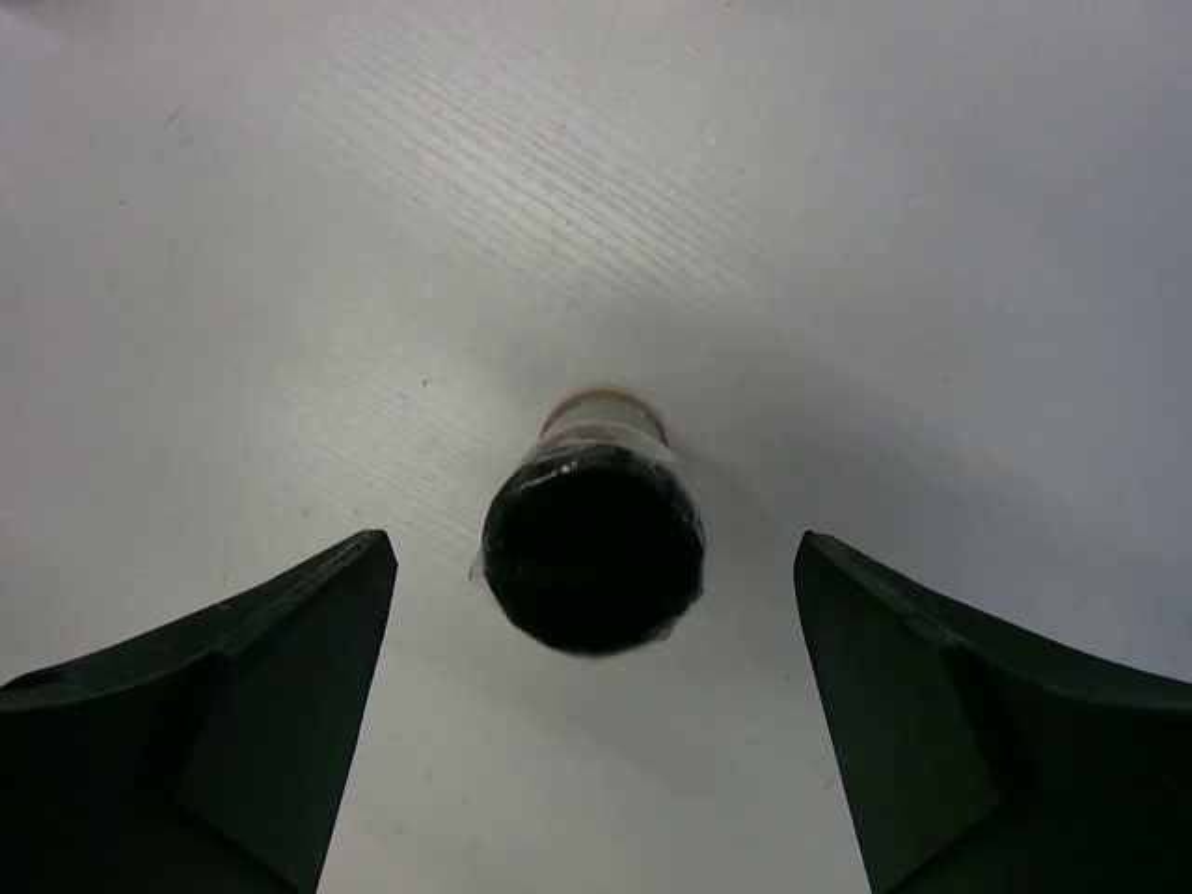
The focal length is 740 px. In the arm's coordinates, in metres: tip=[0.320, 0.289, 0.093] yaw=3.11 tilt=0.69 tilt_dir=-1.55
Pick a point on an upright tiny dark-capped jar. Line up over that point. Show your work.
Upright tiny dark-capped jar: at (593, 559)
Where the gripper would land: (589, 546)
Offset right in the picture ≈ 0.002 m
Offset up in the picture ≈ 0.004 m
Picture right, in the arm's axes = (cos(yaw), sin(yaw)) = (cos(3.11), sin(3.11)) = (-1.000, 0.032)
Picture up, in the arm's axes = (-sin(yaw), cos(yaw)) = (-0.032, -1.000)
Move = offset right * picture right + offset up * picture up = 0.002 * (-1.000, 0.032) + 0.004 * (-0.032, -1.000) = (-0.002, -0.004) m
New position = tip + move = (0.320, 0.289) + (-0.002, -0.004) = (0.318, 0.285) m
Distance to move = sqrt((-0.002)^2 + (-0.004)^2) = 0.004 m
Lined up to begin with (within 0.02 m)? 0.004 < 0.02, so yes
